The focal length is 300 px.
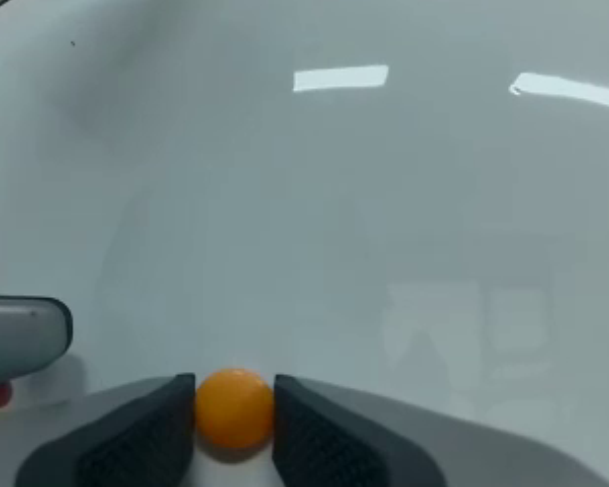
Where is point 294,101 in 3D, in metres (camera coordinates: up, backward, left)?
(0.075, -0.149, 0.003)

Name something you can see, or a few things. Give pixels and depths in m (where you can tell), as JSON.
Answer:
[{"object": "whiteboard", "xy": [387, 202], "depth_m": 0.134}, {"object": "small orange round magnet", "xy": [233, 407]}]

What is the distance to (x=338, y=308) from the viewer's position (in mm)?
122

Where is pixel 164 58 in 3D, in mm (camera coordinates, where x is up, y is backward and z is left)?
(127, -164, 89)

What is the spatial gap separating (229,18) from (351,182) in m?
0.150

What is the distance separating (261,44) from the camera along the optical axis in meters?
0.162

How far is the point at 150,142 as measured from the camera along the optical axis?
146mm

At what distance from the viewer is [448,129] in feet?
0.469

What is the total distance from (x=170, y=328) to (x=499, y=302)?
0.142 meters

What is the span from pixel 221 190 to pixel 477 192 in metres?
0.120

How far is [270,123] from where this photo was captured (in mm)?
146

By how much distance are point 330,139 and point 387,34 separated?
0.289 feet

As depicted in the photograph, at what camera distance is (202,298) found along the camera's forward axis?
0.405 feet

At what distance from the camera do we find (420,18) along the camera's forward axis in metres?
0.166

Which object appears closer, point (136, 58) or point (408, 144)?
point (408, 144)

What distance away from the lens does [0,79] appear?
18.0 centimetres

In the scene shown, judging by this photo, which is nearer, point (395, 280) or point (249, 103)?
point (395, 280)

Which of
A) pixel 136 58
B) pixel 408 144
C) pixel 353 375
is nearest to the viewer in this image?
pixel 353 375
